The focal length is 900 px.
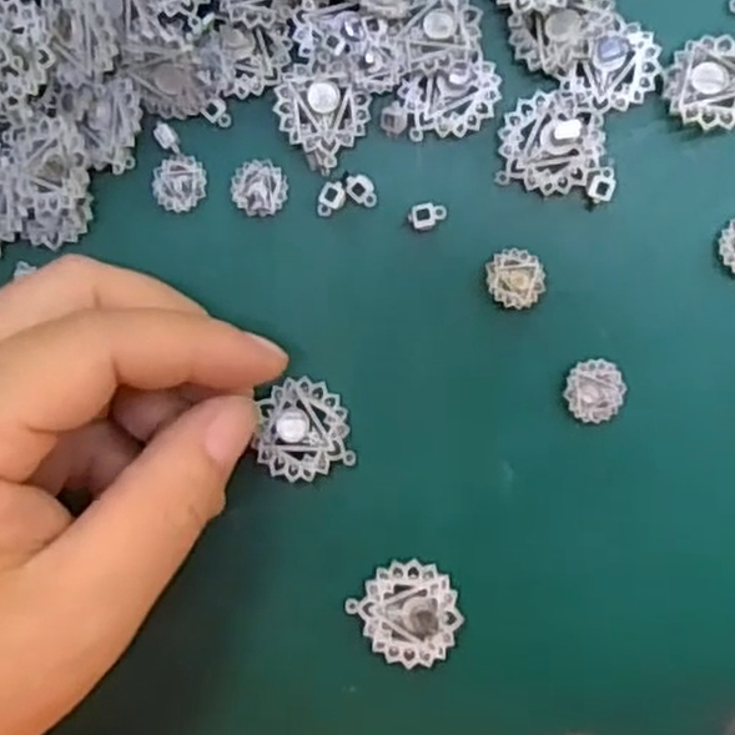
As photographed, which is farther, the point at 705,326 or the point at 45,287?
the point at 705,326

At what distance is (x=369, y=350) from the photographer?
0.22 metres

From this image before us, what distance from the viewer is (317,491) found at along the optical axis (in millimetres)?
223

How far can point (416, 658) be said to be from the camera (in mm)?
226

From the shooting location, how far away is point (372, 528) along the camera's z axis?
0.22m

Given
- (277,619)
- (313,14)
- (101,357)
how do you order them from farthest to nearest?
1. (277,619)
2. (313,14)
3. (101,357)

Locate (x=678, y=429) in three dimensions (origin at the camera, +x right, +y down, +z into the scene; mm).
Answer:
(71, 13, 219)

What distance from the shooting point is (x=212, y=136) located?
21.7cm

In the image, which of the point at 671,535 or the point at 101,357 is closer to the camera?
the point at 101,357

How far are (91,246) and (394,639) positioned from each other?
0.395 ft

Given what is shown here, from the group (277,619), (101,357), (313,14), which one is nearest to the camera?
(101,357)

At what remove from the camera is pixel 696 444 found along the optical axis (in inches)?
8.63

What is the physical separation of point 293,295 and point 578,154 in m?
0.07

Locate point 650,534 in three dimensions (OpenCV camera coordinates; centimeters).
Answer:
(6.4, 3.7, 22.2)

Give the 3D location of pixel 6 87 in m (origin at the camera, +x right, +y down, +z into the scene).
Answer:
(-0.087, -0.067, 0.204)

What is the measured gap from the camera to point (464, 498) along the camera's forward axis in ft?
0.73

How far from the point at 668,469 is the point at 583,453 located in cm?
1.9

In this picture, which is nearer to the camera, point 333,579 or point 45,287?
point 45,287

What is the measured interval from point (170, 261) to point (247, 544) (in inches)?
2.84

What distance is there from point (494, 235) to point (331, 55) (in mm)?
58

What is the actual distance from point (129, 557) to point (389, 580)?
0.07m

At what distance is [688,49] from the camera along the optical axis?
0.680 feet

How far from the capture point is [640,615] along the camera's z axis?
0.734 ft
